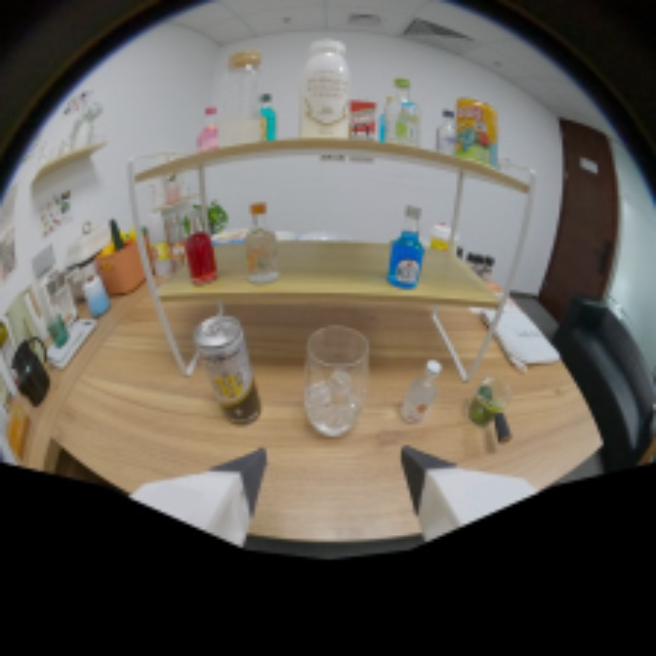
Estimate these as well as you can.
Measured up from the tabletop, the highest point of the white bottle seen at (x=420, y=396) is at 4 inches.
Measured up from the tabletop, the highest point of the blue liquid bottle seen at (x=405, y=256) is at 10 inches.
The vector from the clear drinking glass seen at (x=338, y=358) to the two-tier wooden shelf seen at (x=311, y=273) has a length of 5 inches.
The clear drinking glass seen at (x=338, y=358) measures 2 inches across.
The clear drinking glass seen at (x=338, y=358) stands 5 inches high.
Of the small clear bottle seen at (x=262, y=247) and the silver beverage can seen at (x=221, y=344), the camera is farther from the small clear bottle.
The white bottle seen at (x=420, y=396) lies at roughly 12 inches from the camera.
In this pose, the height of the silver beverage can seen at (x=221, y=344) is 6 inches.
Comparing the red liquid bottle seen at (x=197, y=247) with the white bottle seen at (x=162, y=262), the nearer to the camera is the red liquid bottle.
